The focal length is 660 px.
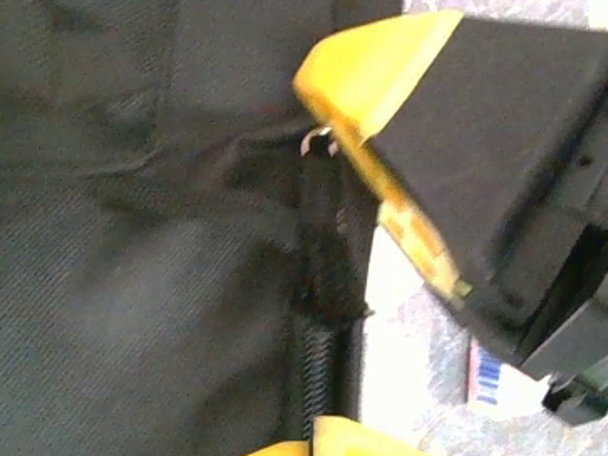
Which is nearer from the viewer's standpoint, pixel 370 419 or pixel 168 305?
pixel 168 305

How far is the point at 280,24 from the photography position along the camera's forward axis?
16.7 centimetres

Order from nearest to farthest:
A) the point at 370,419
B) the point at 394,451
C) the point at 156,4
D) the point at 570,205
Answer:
the point at 394,451, the point at 570,205, the point at 156,4, the point at 370,419

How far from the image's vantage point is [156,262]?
15.7 cm

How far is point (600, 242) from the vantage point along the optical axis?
12.5cm

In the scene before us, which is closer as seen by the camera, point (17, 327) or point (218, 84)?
point (17, 327)

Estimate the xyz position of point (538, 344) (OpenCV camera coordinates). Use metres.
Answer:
(0.046, 0.023, 0.130)

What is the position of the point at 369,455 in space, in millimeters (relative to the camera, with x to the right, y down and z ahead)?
(8, 28, 82)

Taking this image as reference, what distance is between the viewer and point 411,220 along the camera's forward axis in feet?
0.466

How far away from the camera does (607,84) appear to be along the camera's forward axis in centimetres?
13.5

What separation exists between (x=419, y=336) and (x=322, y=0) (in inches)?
8.81

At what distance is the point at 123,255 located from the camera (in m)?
0.152

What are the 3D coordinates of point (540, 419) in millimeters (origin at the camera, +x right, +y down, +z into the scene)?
(153, 124, 428)

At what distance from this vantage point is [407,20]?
0.147 metres

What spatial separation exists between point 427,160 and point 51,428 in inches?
3.96

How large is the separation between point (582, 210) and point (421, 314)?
231 mm

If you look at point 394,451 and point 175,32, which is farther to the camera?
point 175,32

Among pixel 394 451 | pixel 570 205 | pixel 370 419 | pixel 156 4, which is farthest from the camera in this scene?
pixel 370 419

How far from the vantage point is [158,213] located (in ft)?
0.513

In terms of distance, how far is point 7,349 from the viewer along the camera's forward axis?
0.138 metres

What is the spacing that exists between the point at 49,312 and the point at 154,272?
26 millimetres

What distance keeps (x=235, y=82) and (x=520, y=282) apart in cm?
8.3

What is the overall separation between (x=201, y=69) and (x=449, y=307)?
0.267ft
